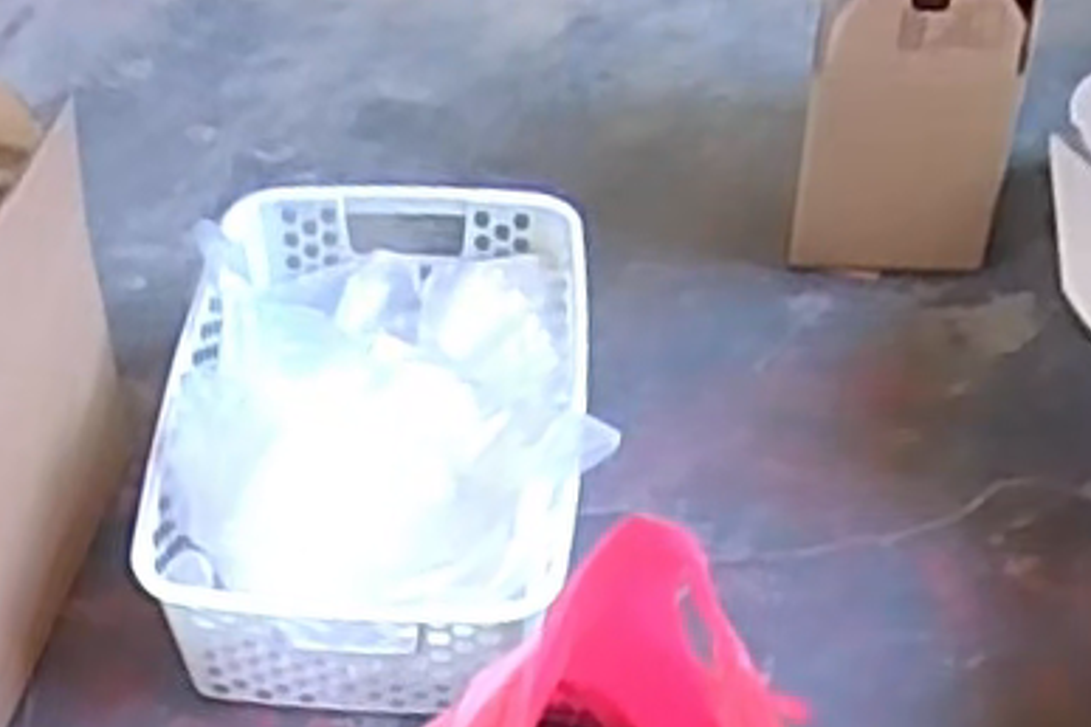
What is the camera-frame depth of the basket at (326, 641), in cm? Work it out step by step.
Opposite edges: (359, 184), (359, 714)
True size parallel to the image plane ~ 26.3 cm
Apparent size = 714 - 184 = 530 px
Focal length ~ 1660 px
Depth = focal length * true size / apparent size = 1660 * 26.3 / 530 = 82.4 cm
